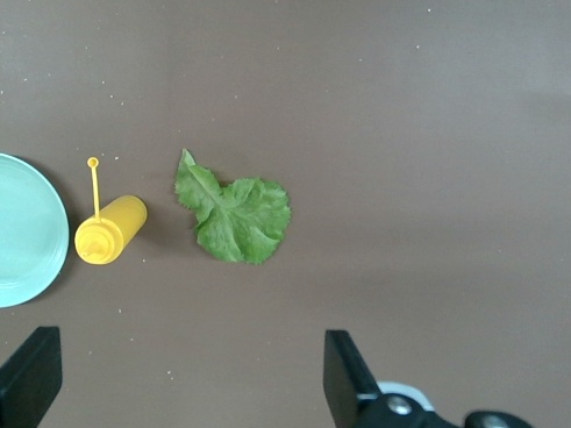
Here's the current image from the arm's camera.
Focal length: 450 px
[request] How much do the fingers need to go left or right to get in line with the yellow squeeze bottle seen at (x=105, y=233)? Reply in plain English.
[reply] Something like 10.2 centimeters left.
[request] I'm aiming for the lettuce leaf seen at (x=242, y=215): left or right from here? Reply in plain English.
[reply] It's right for the lettuce leaf seen at (x=242, y=215).
[request] With 50 centimeters more along my pointing direction, would I still be short of the lettuce leaf seen at (x=242, y=215)?
[reply] no
[request] What advance is still needed to bring the fingertips level with the yellow squeeze bottle seen at (x=105, y=233)? Reply in plain English.
[reply] Around 26.4 centimeters to go.
